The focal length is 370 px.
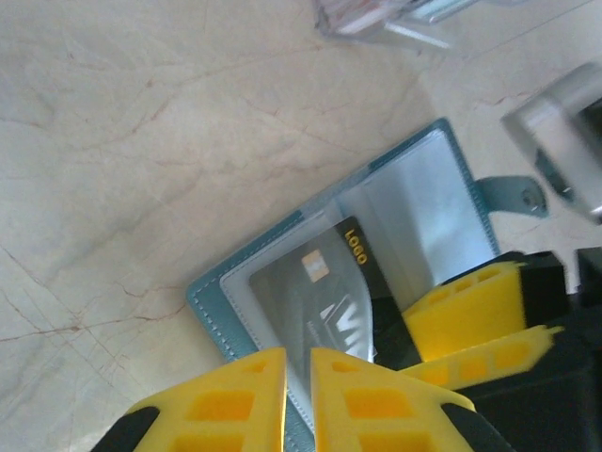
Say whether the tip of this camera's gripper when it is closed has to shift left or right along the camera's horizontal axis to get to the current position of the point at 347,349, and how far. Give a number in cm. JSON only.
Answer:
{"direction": "right", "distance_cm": 2.0}

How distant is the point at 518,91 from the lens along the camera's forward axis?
0.230 m

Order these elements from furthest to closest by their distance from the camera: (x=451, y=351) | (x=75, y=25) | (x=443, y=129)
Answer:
1. (x=443, y=129)
2. (x=451, y=351)
3. (x=75, y=25)

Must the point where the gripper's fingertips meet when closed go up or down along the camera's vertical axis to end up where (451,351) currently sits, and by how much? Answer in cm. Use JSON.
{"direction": "down", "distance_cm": 1.9}

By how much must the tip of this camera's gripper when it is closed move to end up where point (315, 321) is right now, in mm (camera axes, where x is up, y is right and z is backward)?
(-2, 7, -53)

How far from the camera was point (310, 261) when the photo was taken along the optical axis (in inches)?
5.80

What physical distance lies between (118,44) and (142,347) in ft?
0.355

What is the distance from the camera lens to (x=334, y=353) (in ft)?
0.275

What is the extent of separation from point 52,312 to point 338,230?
4.19 inches

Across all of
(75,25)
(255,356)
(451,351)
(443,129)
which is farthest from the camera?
(443,129)

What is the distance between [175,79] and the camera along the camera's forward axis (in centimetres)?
13.8

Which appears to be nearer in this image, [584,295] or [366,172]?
[584,295]

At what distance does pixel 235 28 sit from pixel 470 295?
14.7 cm

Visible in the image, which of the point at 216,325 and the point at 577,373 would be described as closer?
the point at 577,373

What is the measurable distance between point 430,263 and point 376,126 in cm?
7.2

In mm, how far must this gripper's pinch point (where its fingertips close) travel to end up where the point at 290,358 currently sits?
52

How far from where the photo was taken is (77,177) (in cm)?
12.4

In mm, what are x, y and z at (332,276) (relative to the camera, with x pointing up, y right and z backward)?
(-20, 15, -150)

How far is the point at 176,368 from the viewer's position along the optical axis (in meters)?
0.137

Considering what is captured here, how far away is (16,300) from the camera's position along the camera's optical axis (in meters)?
0.116

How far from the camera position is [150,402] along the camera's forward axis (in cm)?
6.5

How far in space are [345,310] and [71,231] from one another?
10.5 cm

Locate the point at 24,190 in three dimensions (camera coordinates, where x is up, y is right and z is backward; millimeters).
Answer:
(12, -87, -117)

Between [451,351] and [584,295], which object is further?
[451,351]

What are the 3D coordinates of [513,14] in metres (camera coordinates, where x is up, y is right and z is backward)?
(0.133, 0.136, -0.229)

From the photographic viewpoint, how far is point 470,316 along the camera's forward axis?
0.510 ft
